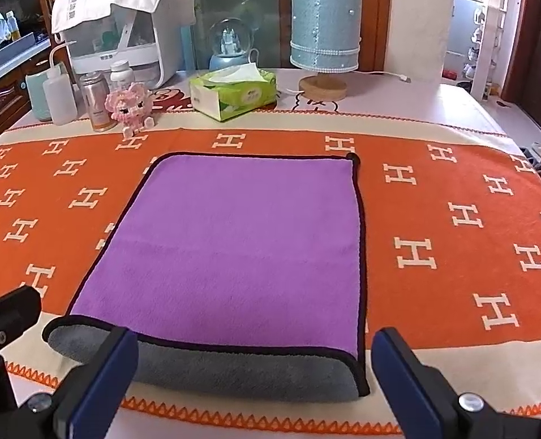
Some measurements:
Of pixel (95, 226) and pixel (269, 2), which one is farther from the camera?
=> pixel (269, 2)
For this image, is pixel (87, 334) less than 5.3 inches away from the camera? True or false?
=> false
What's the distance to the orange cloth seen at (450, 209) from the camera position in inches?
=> 16.6
